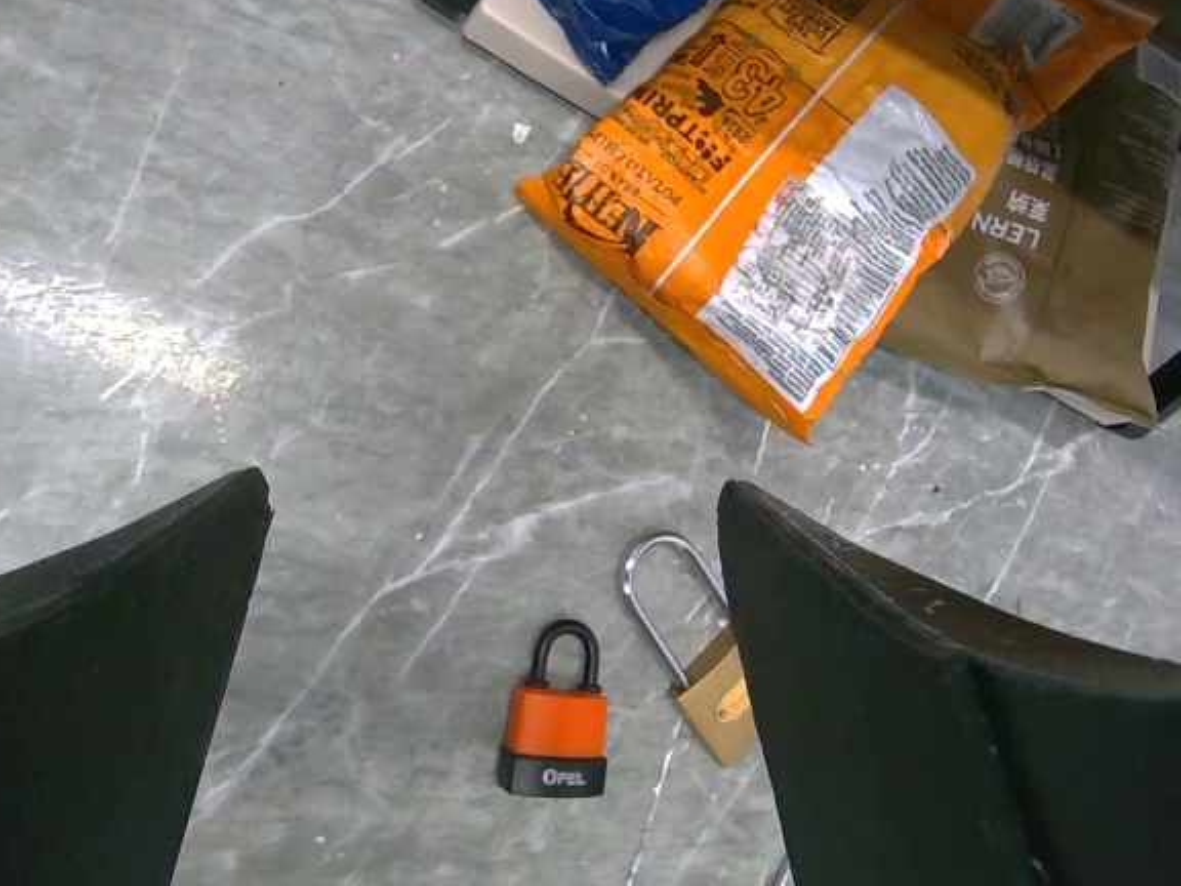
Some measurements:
### How wide is the small padlock near <554, 743> from the gripper's point of view?
Approximately 4.2 cm.

### What's the physical length of the small padlock near <554, 743>?
Approximately 7.0 cm.

### How far is the small padlock near <554, 743> from me, looking through this camera?
Approximately 33.8 cm.

